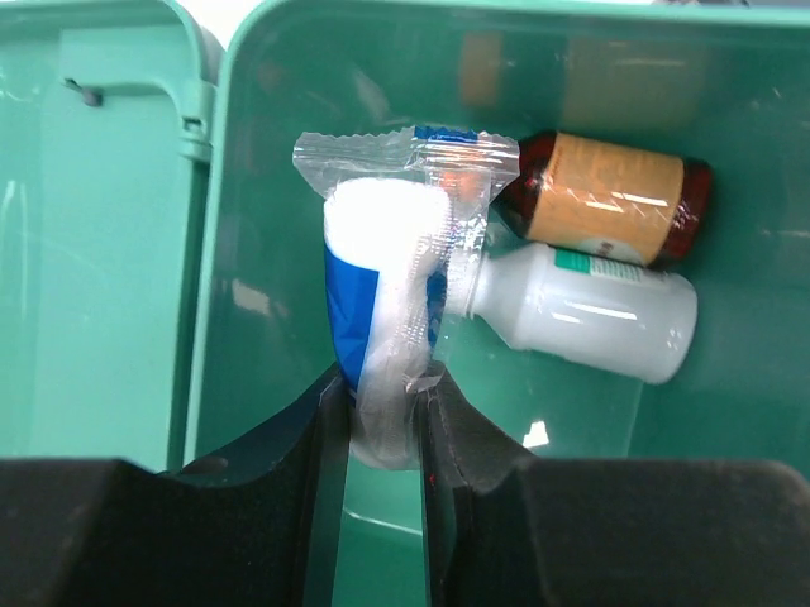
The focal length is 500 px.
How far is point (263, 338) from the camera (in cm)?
16.5
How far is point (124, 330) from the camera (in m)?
0.182
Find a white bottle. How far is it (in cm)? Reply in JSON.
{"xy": [605, 315], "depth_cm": 18.8}
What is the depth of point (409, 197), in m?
0.103
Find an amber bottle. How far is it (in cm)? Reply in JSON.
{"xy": [611, 201], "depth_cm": 18.3}
